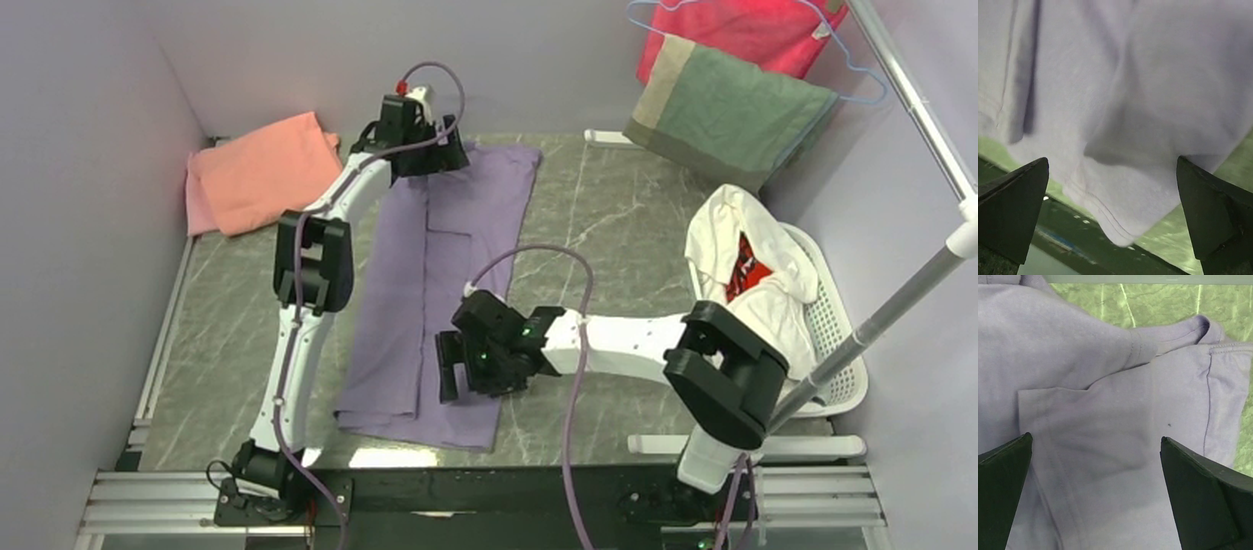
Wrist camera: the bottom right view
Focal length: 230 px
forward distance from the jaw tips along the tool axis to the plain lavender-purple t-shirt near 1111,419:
0.03 m
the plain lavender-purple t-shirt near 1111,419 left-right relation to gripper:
Right
